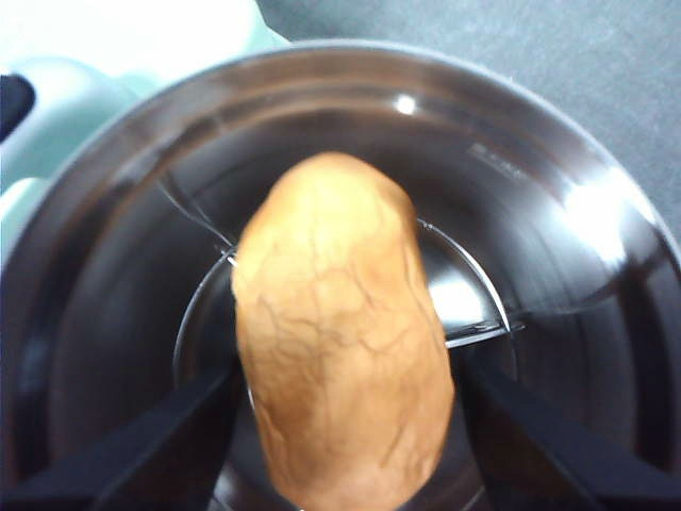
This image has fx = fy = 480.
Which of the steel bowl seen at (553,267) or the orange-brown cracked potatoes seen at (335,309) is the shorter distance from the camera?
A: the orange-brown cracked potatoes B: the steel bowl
A: the orange-brown cracked potatoes
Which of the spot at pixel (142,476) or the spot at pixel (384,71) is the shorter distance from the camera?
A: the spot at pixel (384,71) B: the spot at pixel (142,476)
B: the spot at pixel (142,476)
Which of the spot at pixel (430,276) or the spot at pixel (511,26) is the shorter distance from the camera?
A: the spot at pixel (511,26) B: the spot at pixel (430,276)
B: the spot at pixel (430,276)
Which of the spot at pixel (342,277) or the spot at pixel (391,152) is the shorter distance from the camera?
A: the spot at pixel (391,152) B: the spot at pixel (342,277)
B: the spot at pixel (342,277)
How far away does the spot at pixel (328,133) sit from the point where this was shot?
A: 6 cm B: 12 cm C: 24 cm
B: 12 cm
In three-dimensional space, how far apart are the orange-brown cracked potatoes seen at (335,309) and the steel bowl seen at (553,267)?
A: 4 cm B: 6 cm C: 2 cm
B: 6 cm
